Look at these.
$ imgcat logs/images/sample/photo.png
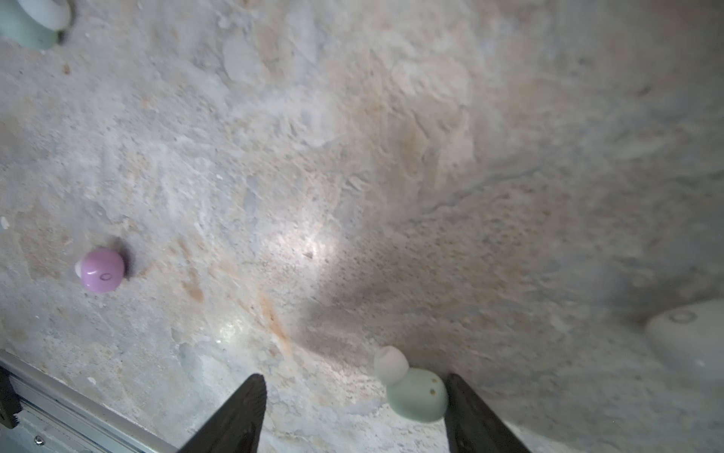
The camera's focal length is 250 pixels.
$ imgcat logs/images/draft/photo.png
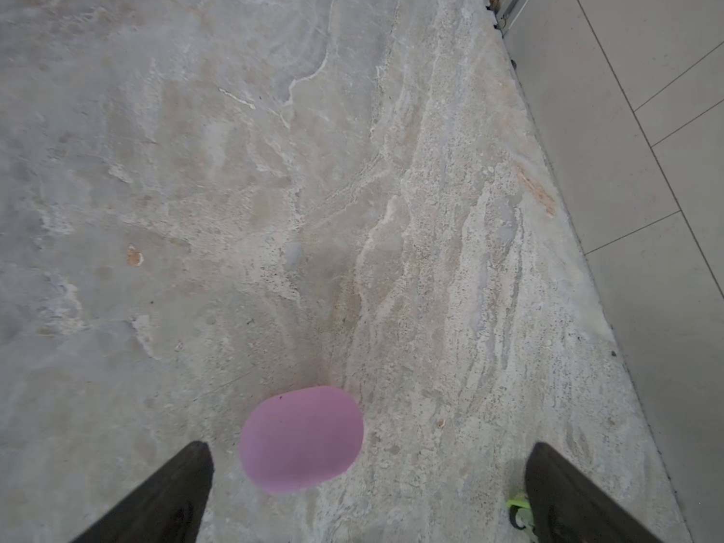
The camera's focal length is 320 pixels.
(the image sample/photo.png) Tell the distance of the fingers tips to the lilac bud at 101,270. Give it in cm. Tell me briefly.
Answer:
Straight-line range from the fingertips to the lilac bud at 101,270: 12.4 centimetres.
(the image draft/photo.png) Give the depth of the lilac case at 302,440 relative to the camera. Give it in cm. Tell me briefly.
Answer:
The lilac case at 302,440 sits 15.7 centimetres from the camera.
